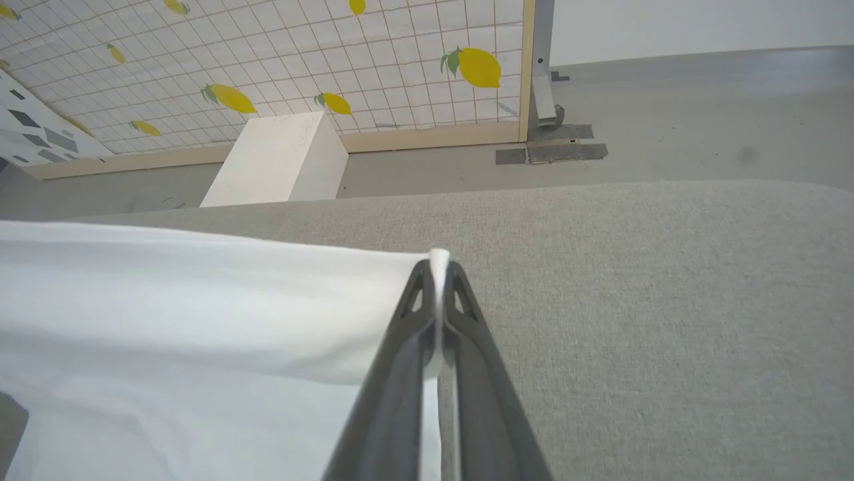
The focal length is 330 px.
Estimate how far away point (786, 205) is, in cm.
25.0
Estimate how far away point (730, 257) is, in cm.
22.9
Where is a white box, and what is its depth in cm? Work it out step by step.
Pixel: (280, 161)
Opposite edges: (225, 161), (347, 154)
Size in pixels = sqrt((347 - 225)^2 + (161 - 154)^2) = 122 px
True size: about 29.3 cm
Depth = focal length * true size / size in pixels = 330 * 29.3 / 122 = 79.3 cm
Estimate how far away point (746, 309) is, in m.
0.21
